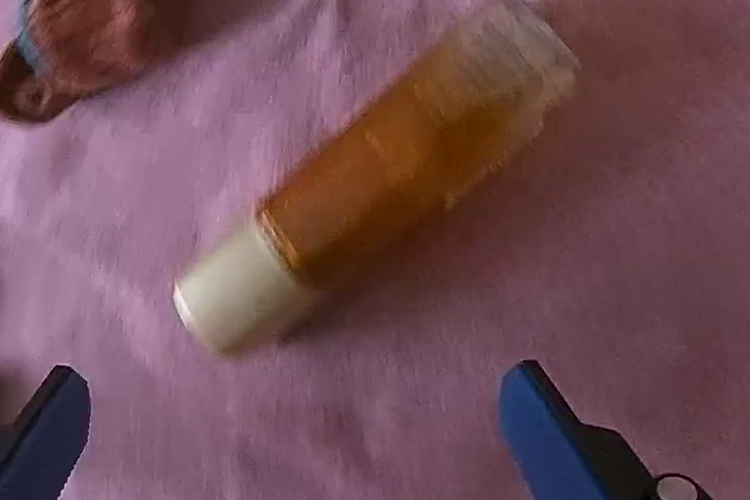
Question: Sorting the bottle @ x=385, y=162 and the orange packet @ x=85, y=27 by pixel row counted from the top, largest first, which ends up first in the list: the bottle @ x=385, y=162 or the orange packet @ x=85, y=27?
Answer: The bottle.

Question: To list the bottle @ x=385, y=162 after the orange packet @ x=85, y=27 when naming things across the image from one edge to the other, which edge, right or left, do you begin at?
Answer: Left.

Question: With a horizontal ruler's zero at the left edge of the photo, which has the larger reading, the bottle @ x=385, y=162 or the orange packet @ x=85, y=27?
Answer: The bottle.

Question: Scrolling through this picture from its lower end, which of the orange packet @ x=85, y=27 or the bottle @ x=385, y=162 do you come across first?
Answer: The bottle.

